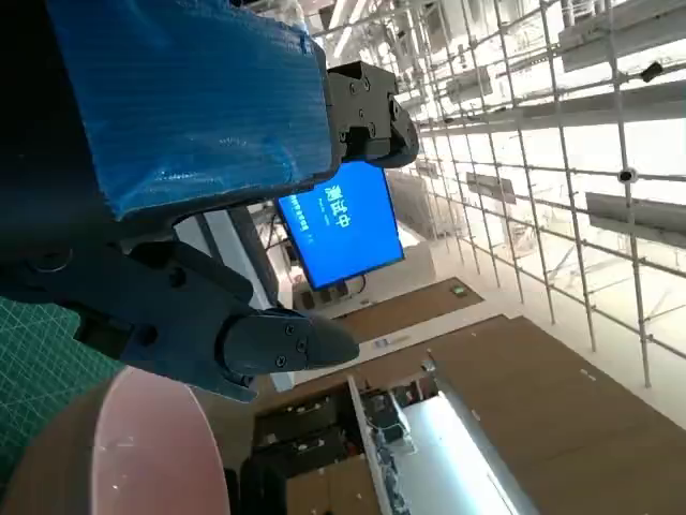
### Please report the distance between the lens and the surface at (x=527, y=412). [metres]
2.74

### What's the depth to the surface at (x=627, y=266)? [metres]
3.15

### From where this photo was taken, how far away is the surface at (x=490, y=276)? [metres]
4.84

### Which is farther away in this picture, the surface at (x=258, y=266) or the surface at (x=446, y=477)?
surface at (x=446, y=477)

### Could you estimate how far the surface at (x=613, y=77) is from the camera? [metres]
2.58

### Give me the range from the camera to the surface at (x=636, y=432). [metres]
2.39

